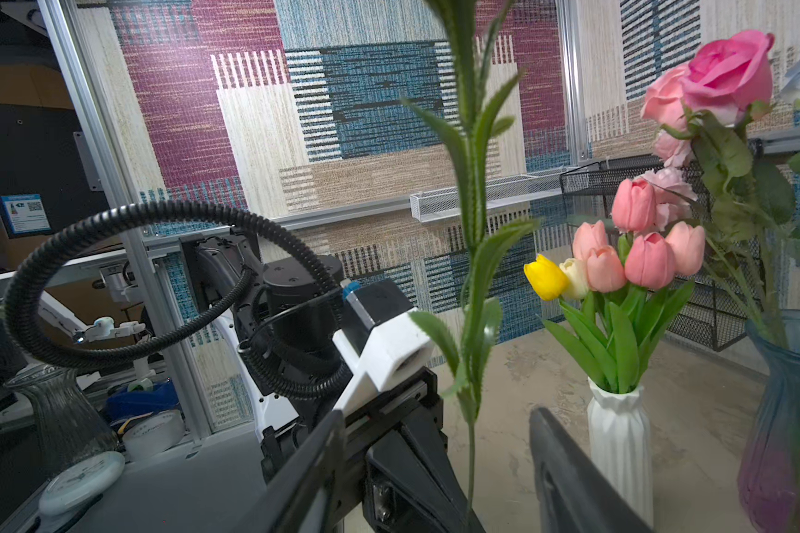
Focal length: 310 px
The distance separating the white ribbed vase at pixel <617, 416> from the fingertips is 12 inches.
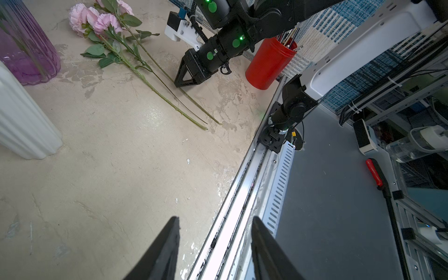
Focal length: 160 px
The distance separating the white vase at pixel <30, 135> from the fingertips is 12 inches.
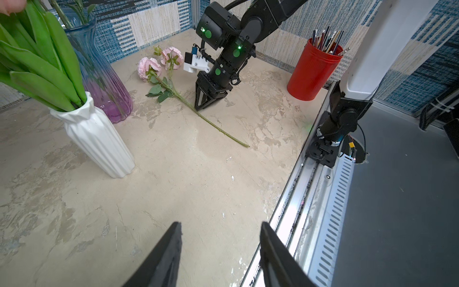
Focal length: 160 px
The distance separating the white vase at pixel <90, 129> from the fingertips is 10 inches.
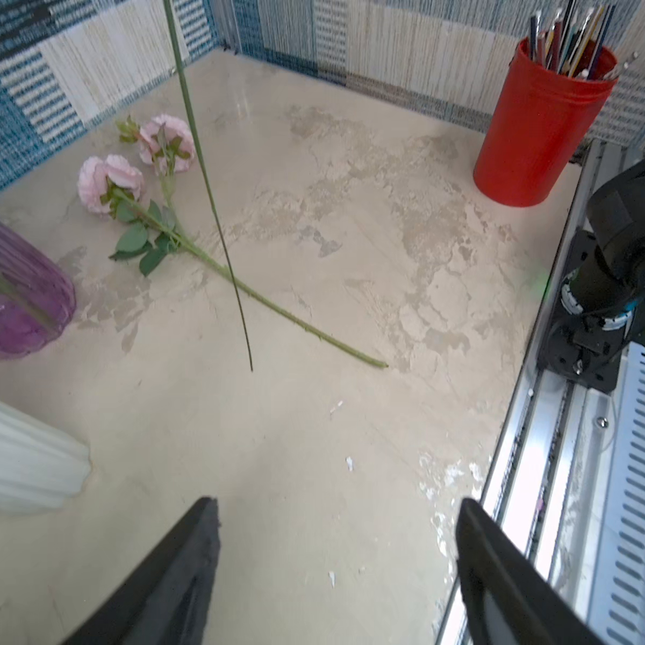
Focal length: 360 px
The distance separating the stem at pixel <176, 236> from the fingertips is 17 inches.
